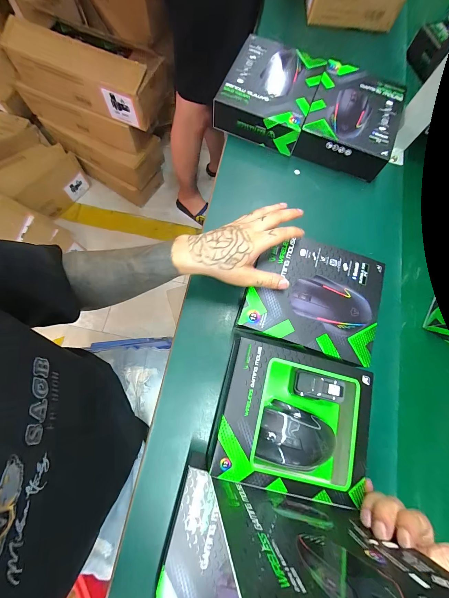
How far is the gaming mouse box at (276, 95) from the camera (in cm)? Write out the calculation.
Edge pixels: (281, 43), (245, 139)
Physical size: about 19.1 cm
Size in the image = sqrt((281 - 245)^2 + (139 - 43)^2) = 103 px
Focal length: about 240 px
Depth = focal length * physical size / size in the image = 240 * 19.1 / 103 = 44.5 cm
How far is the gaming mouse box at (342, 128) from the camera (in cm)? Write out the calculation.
Edge pixels: (371, 75), (335, 170)
Physical size: about 18.8 cm
Size in the image = sqrt((371 - 335)^2 + (170 - 75)^2) = 102 px
Depth = focal length * physical size / size in the image = 240 * 18.8 / 102 = 44.2 cm
